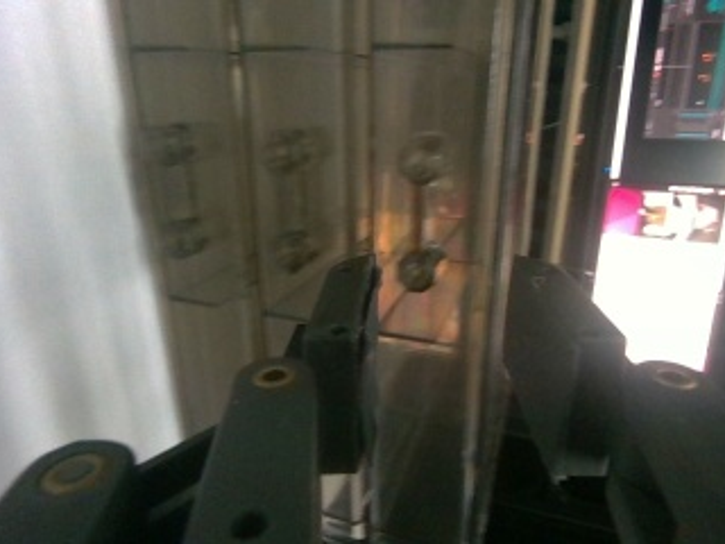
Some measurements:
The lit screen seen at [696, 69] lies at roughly 1.32 m from the camera.
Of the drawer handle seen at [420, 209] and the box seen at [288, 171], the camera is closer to the drawer handle.
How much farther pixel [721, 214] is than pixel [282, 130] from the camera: 1.31 m.
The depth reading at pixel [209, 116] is 0.13 m.
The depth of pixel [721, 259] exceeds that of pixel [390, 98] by 1.39 m.
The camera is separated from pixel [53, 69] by 0.12 m.
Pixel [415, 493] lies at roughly 0.14 m from the camera.
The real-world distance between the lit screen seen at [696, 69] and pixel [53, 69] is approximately 1.65 m.
